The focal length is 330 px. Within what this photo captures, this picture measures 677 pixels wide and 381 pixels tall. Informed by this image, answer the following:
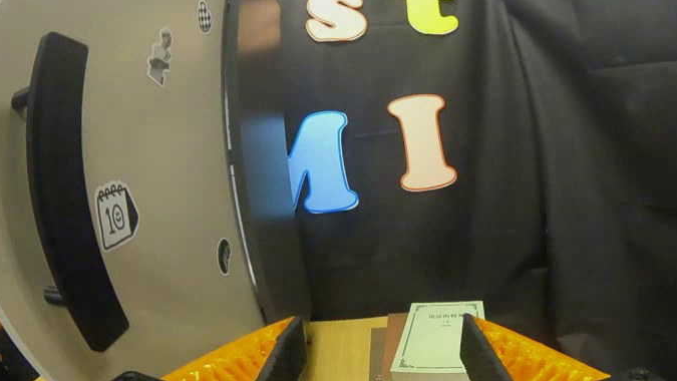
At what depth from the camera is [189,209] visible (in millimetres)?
273

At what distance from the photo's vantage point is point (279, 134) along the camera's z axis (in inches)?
26.43

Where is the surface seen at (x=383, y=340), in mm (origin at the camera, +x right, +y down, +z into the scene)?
(96, 402, 674)

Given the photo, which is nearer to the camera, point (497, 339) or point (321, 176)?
point (497, 339)

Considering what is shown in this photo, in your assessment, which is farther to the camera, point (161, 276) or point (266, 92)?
point (266, 92)

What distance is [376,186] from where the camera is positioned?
2.699 feet

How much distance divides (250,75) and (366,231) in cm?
53.6

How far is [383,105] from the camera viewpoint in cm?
82.9

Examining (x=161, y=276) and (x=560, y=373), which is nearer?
(x=560, y=373)

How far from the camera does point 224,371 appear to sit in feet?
0.31

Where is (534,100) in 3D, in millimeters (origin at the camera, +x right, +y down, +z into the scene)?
(532, -286, 732)

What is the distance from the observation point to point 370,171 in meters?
0.82

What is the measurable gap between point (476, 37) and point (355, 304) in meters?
0.98

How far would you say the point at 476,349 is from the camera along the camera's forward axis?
4.36 inches

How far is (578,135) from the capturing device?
631 millimetres

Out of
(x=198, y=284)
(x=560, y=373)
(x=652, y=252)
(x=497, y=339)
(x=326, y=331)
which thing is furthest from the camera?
(x=326, y=331)

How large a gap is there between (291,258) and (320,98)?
0.48 metres

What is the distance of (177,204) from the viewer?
252 millimetres

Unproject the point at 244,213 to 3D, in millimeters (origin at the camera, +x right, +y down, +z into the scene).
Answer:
(-124, 33, 405)

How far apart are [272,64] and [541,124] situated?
70.2 centimetres

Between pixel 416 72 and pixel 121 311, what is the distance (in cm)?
89.9

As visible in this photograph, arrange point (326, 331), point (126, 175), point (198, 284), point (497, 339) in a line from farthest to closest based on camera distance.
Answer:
point (326, 331) → point (198, 284) → point (126, 175) → point (497, 339)

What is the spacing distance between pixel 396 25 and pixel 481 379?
1018 mm
